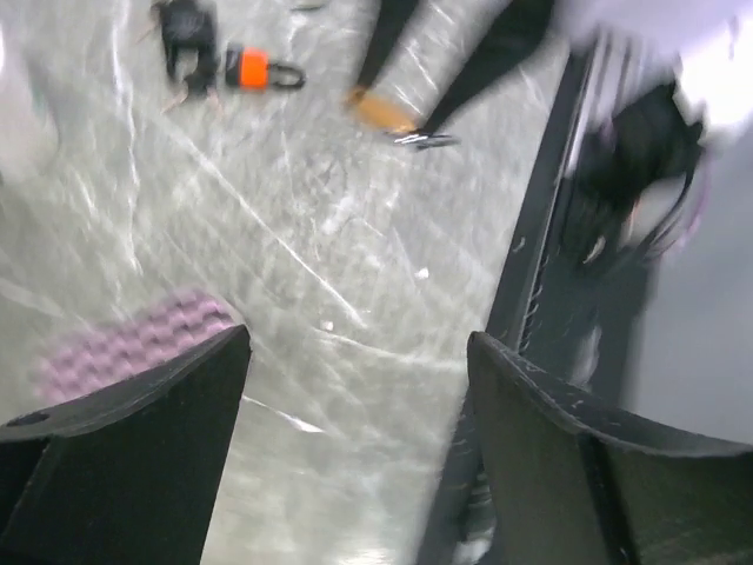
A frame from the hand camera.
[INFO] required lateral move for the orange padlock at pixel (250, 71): left
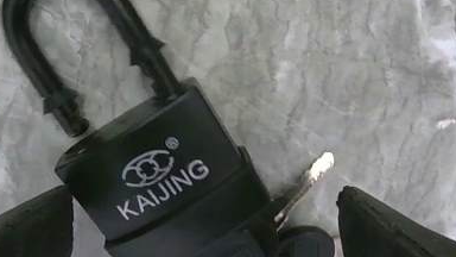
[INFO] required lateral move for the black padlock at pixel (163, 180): left
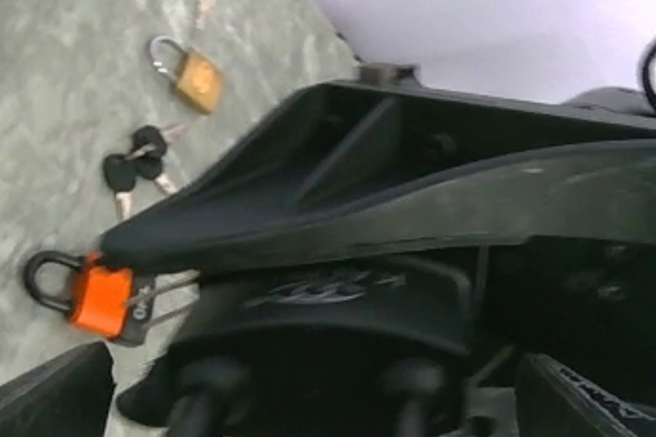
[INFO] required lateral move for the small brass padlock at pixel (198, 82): left
